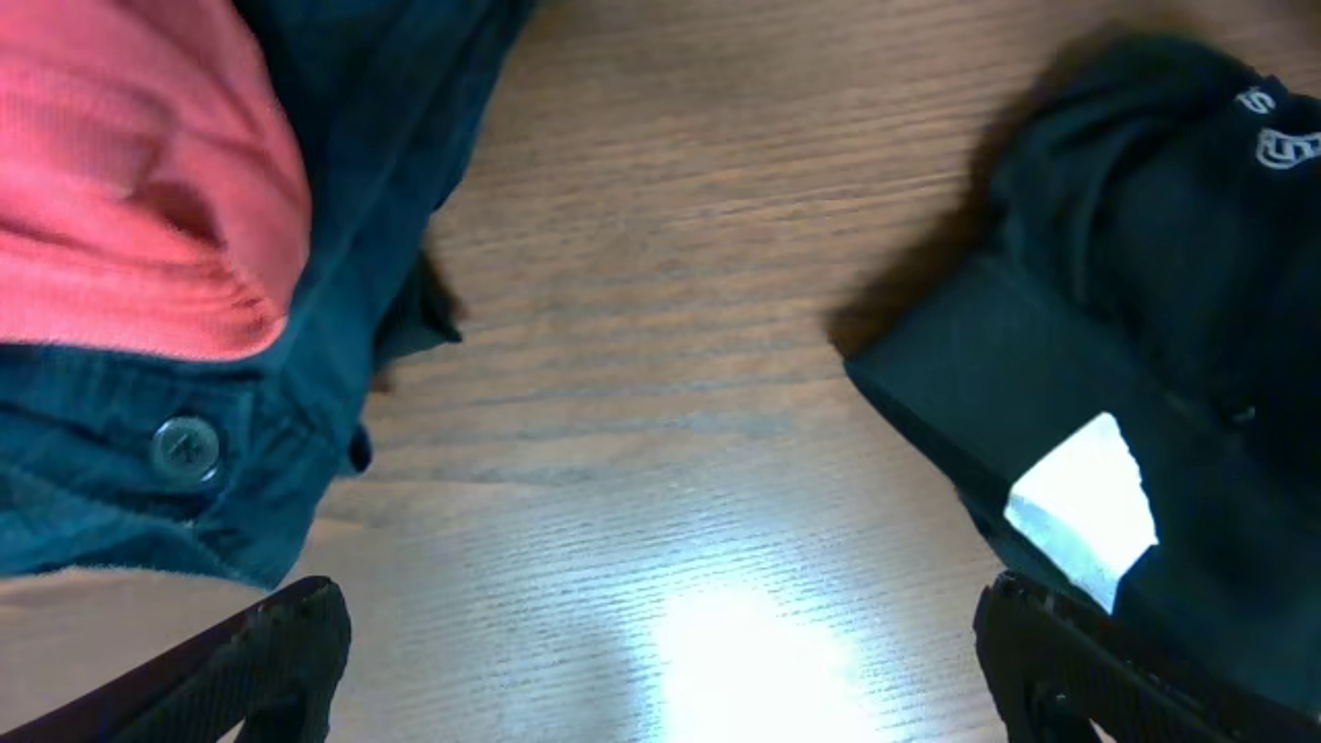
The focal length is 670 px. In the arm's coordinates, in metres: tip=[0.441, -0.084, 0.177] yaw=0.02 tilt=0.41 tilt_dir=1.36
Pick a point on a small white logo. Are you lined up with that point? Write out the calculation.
Small white logo: pixel (1278, 141)
Where the gripper would land: (618, 428)
Error right in the picture ≈ 0.226 m
Error up in the picture ≈ 0.107 m
Picture right, in the arm's axes = (cos(yaw), sin(yaw)) = (cos(0.02), sin(0.02)) = (1.000, 0.020)
Picture up, in the arm's axes = (-sin(yaw), cos(yaw)) = (-0.020, 1.000)
Move = error right × picture right + error up × picture up = 0.226 × (1.000, 0.020) + 0.107 × (-0.020, 1.000) = (0.224, 0.112) m
New position = tip + move = (0.441, -0.084) + (0.224, 0.112) = (0.665, 0.028) m
Length of the move = √(0.224² + 0.112²) = 0.250 m
Lined up (within 0.02 m)? 0.250 ≥ 0.02, so no
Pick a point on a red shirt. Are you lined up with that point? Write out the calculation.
Red shirt: pixel (124, 186)
Where the gripper would land: (618, 428)
Error right in the picture ≈ -0.098 m
Error up in the picture ≈ 0.066 m
Picture right, in the arm's axes = (cos(yaw), sin(yaw)) = (cos(0.02), sin(0.02)) = (1.000, 0.020)
Picture up, in the arm's axes = (-sin(yaw), cos(yaw)) = (-0.020, 1.000)
Move = error right × picture right + error up × picture up = -0.098 × (1.000, 0.020) + 0.066 × (-0.020, 1.000) = (-0.099, 0.064) m
New position = tip + move = (0.441, -0.084) + (-0.099, 0.064) = (0.342, -0.020) m
Length of the move = √((-0.099)² + 0.064²) = 0.118 m
Lined up (within 0.02 m)? 0.118 ≥ 0.02, so no
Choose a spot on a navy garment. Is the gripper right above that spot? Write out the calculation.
Navy garment: pixel (310, 413)
Where the gripper would land: (618, 428)
Error right in the picture ≈ -0.087 m
Error up in the picture ≈ 0.017 m
Picture right, in the arm's axes = (cos(yaw), sin(yaw)) = (cos(0.02), sin(0.02)) = (1.000, 0.020)
Picture up, in the arm's axes = (-sin(yaw), cos(yaw)) = (-0.020, 1.000)
Move = error right × picture right + error up × picture up = -0.087 × (1.000, 0.020) + 0.017 × (-0.020, 1.000) = (-0.087, 0.015) m
New position = tip + move = (0.441, -0.084) + (-0.087, 0.015) = (0.354, -0.069) m
Length of the move = √((-0.087)² + 0.015²) = 0.088 m
Lined up (within 0.02 m)? 0.088 ≥ 0.02, so no
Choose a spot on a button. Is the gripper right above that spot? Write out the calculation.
Button: pixel (186, 444)
Where the gripper would land: (618, 428)
Error right in the picture ≈ -0.114 m
Error up in the picture ≈ 0.009 m, after correcting for the viewing angle (in raw pixels, the point is below the landing spot)
Picture right, in the arm's axes = (cos(yaw), sin(yaw)) = (cos(0.02), sin(0.02)) = (1.000, 0.020)
Picture up, in the arm's axes = (-sin(yaw), cos(yaw)) = (-0.020, 1.000)
Move = error right × picture right + error up × picture up = -0.114 × (1.000, 0.020) + 0.009 × (-0.020, 1.000) = (-0.114, 0.007) m
New position = tip + move = (0.441, -0.084) + (-0.114, 0.007) = (0.327, -0.077) m
Length of the move = √((-0.114)² + 0.007²) = 0.114 m
Lined up (within 0.02 m)? 0.114 ≥ 0.02, so no
